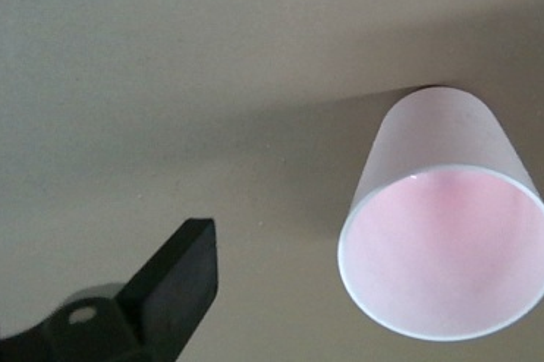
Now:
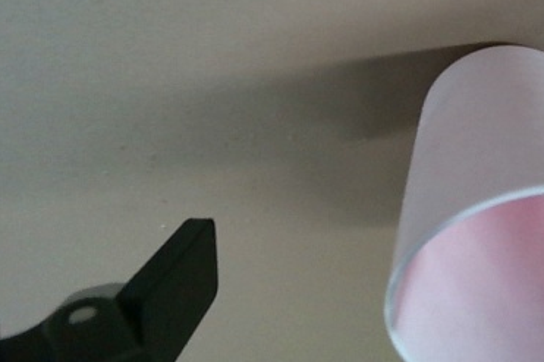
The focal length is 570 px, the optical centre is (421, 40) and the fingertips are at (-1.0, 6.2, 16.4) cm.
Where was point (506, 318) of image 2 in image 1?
[436, 284]
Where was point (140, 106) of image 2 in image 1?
[155, 134]
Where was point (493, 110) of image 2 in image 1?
[416, 129]
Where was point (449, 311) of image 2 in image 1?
[392, 275]
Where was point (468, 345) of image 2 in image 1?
[406, 300]
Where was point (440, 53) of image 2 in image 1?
[391, 94]
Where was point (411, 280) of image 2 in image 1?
[357, 246]
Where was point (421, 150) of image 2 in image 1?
[369, 162]
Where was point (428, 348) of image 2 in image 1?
[380, 304]
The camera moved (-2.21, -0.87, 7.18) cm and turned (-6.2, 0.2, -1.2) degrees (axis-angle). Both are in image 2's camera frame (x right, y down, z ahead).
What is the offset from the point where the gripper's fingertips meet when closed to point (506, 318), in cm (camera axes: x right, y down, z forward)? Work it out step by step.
In image 1: (436, 284)
Lens distortion: small
With the camera's turn undone = (436, 284) rotated by (6.2, -0.2, 1.2) degrees = (429, 214)
Disparity in y = 214 - 318 = -104 px
Pixels from centre = 214 - 40 = 174 px
Depth = (focal length · move down - pixels from centre · move ahead) / disparity = (570 · (-0.87) - 174 · 7.18) / (-104) = (-495.9 - 1249.32) / (-104) = -1745.22 / (-104) = 16.8 cm
Right of the camera = (x - centre x) · depth / focal length = (506 - 421) · 16.8 / 570 = 2.5 cm
Down from the camera = (y - centre y) · depth / focal length = (318 - 40) · 16.8 / 570 = 8.2 cm
Offset = (right, down, depth) - fingertips = (2.5, 8.2, 16.8) - (-1.0, 6.2, 16.4) = (3.5, 2.0, 0.4) cm
If I closed now, would that point be between the fingertips? no
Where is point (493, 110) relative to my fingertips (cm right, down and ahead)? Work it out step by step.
In image 1: (416, 129)
Lens distortion: small
With the camera's turn undone = (416, 129) rotated by (6.2, -0.2, 1.2) degrees = (413, 66)
Disparity in x = 413 - 493 = -80 px
Pixels from centre = 413 - 421 = -8 px
Depth = (focal length · move right - pixels from centre · move ahead) / disparity = (570 · (-2.21) - (-8) · 7.18) / (-80) = (-1259.7 - (-57.44)) / (-80) = -1202.26 / (-80) = 15.0 cm
Right of the camera = (x - centre x) · depth / focal length = (493 - 421) · 15.0 / 570 = 1.9 cm
Down from the camera = (y - centre y) · depth / focal length = (110 - 40) · 15.0 / 570 = 1.8 cm
Offset = (right, down, depth) - fingertips = (1.9, 1.8, 15.0) - (-1.0, 6.2, 16.4) = (2.9, -4.4, -1.4) cm
If I closed now, would that point be between the fingertips? no
